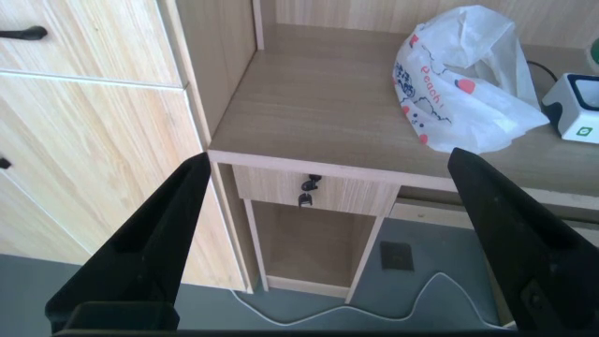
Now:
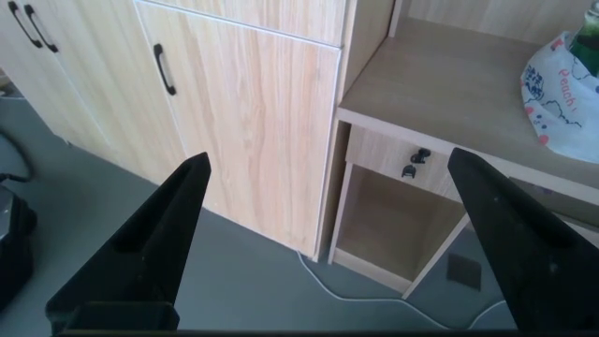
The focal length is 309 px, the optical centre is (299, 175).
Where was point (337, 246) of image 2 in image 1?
[267, 274]
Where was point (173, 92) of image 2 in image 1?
[7, 165]
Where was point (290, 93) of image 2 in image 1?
[149, 143]
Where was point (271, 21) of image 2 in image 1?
[89, 68]
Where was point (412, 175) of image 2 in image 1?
[309, 202]
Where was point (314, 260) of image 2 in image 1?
[250, 292]
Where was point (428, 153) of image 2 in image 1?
[318, 178]
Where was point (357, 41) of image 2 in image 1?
[207, 73]
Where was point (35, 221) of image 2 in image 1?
out of view
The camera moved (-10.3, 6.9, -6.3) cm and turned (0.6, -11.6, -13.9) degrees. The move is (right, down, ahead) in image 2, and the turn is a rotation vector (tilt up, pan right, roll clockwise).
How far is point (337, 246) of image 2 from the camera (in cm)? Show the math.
Same point in image 1: (267, 274)
Lens distortion: small
Without the rotation = (267, 274) rotated by (-0.6, 11.6, 13.9) degrees = (306, 274)
Parallax in x = 306 - 337 = -31 px
Pixels from centre = 306 - 299 = 7 px
Depth = (focal length × move right - pixels from centre × move ahead) / parallax = (309 × (-10.3) - 7 × (-6.3)) / (-31) = (-3182.7 - (-44.1)) / (-31) = -3138.6 / (-31) = 101.2 cm
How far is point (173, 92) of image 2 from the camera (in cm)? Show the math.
Same point in image 1: (7, 165)
Lens distortion: small
Without the rotation = (7, 165) rotated by (-0.6, 11.6, 13.9) degrees = (116, 116)
Parallax in x = 116 - 173 = -57 px
Pixels from centre = 116 - 299 = -183 px
Depth = (focal length × move right - pixels from centre × move ahead) / parallax = (309 × (-10.3) - (-183) × (-6.3)) / (-57) = (-3182.7 - 1152.9) / (-57) = -4335.6 / (-57) = 76.1 cm
